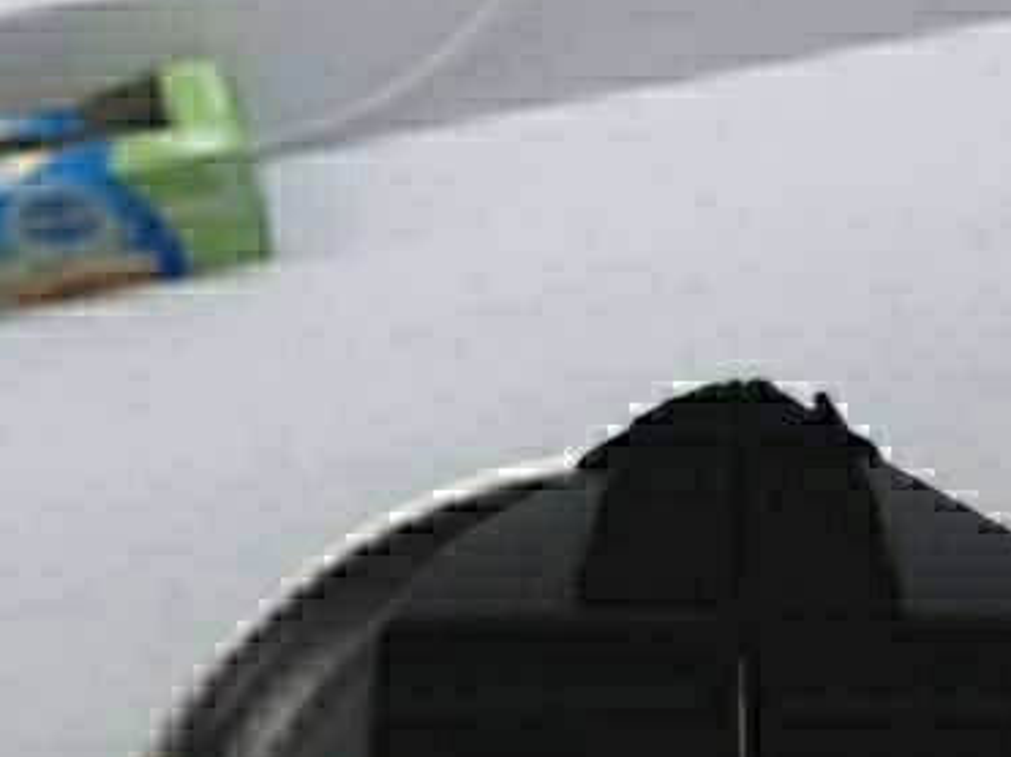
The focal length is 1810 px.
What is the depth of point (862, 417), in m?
0.650
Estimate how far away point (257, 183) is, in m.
0.685
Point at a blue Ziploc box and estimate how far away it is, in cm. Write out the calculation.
Location: (126, 186)
Edge pixels: (47, 110), (81, 292)
Size in the image = sqrt((81 - 47)^2 + (292 - 110)^2) = 185 px
Actual size: about 7.0 cm
Distance = focal length * actual size / size in the image = 1810 * 7.0 / 185 = 68.5 cm
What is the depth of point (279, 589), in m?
0.594
